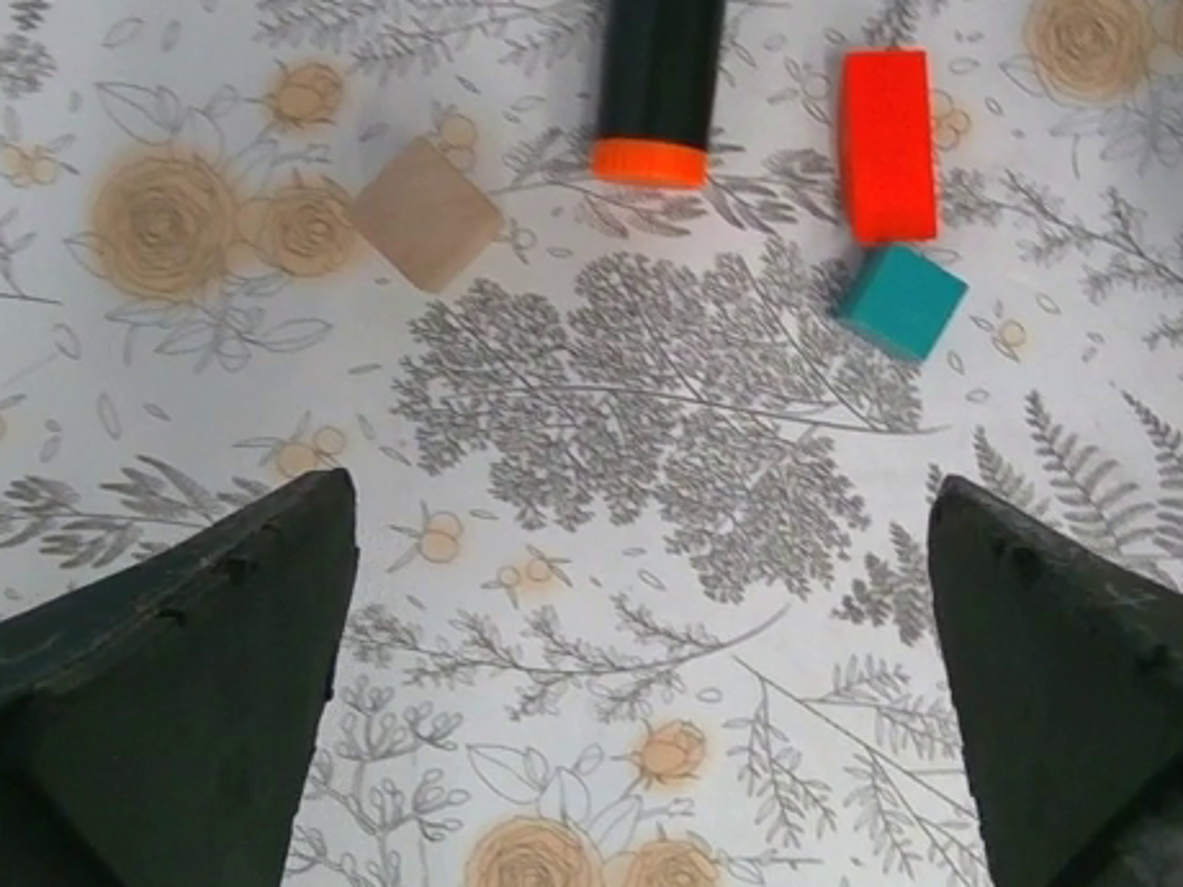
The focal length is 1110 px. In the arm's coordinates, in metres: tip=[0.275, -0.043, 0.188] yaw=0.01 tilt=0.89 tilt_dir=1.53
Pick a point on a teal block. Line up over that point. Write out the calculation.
Teal block: at (898, 304)
Where the gripper would land: (605, 432)
Error right in the picture ~ 0.080 m
Error up in the picture ~ 0.036 m
Picture right, in the arm's axes = (cos(yaw), sin(yaw)) = (cos(0.01), sin(0.01)) = (1.000, 0.010)
Picture up, in the arm's axes = (-sin(yaw), cos(yaw)) = (-0.010, 1.000)
Move = error right * picture right + error up * picture up = 0.080 * (1.000, 0.010) + 0.036 * (-0.010, 1.000) = (0.080, 0.037) m
Target = tip + move = (0.275, -0.043) + (0.080, 0.037) = (0.355, -0.006) m
Length of the move = sqrt(0.080**2 + 0.037**2) = 0.088 m
Lined up before moving (within 0.02 m)? 0.088 >= 0.02, so no
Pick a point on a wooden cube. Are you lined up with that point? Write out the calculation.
Wooden cube: at (423, 214)
Where the gripper would land: (605, 432)
Error right in the picture ~ -0.049 m
Error up in the picture ~ 0.059 m
Picture right, in the arm's axes = (cos(yaw), sin(yaw)) = (cos(0.01), sin(0.01)) = (1.000, 0.010)
Picture up, in the arm's axes = (-sin(yaw), cos(yaw)) = (-0.010, 1.000)
Move = error right * picture right + error up * picture up = -0.049 * (1.000, 0.010) + 0.059 * (-0.010, 1.000) = (-0.050, 0.059) m
Target = tip + move = (0.275, -0.043) + (-0.050, 0.059) = (0.225, 0.016) m
Length of the move = sqrt((-0.050)**2 + 0.059**2) = 0.077 m
Lined up (within 0.02 m)? 0.077 >= 0.02, so no
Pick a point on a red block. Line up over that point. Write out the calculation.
Red block: at (891, 204)
Where the gripper would land: (605, 432)
Error right in the picture ~ 0.081 m
Error up in the picture ~ 0.065 m
Picture right, in the arm's axes = (cos(yaw), sin(yaw)) = (cos(0.01), sin(0.01)) = (1.000, 0.010)
Picture up, in the arm's axes = (-sin(yaw), cos(yaw)) = (-0.010, 1.000)
Move = error right * picture right + error up * picture up = 0.081 * (1.000, 0.010) + 0.065 * (-0.010, 1.000) = (0.080, 0.066) m
Target = tip + move = (0.275, -0.043) + (0.080, 0.066) = (0.355, 0.023) m
Length of the move = sqrt(0.080**2 + 0.066**2) = 0.104 m
Lined up before moving (within 0.02 m)? 0.104 >= 0.02, so no
